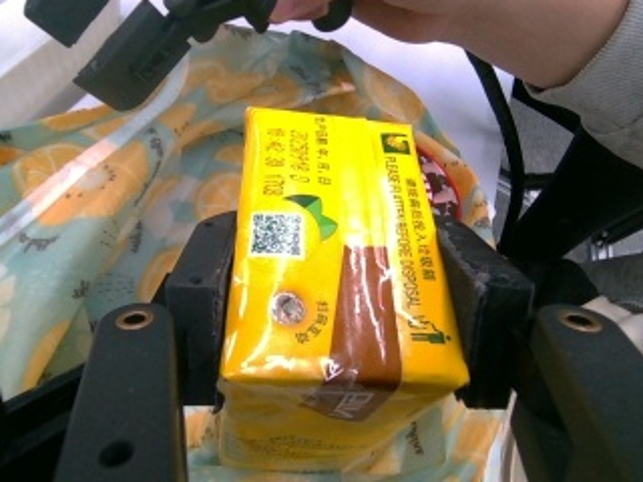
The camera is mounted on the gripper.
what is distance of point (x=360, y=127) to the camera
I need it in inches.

4.1

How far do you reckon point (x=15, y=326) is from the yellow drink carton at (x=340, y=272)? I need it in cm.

9.9

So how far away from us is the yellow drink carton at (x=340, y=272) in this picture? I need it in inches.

3.2

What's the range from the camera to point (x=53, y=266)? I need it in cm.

12.9

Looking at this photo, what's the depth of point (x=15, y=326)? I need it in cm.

11.7

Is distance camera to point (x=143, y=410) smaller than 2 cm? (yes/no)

No.

